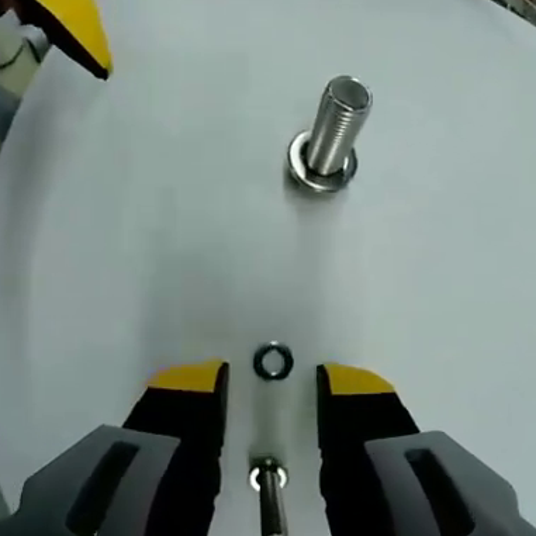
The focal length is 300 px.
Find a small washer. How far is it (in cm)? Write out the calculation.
Location: (275, 360)
Edges: (253, 361), (293, 361)
Apparent span = 293 − 253 = 40 px
Actual span ≈ 1.9 cm
Depth = focal length × actual span ÷ apparent span = 300 × 1.9 ÷ 40 = 14.2 cm
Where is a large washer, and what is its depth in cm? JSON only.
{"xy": [322, 177], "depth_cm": 14.1}
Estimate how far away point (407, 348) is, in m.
0.134
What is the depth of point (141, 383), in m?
0.129
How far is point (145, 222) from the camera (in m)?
0.151
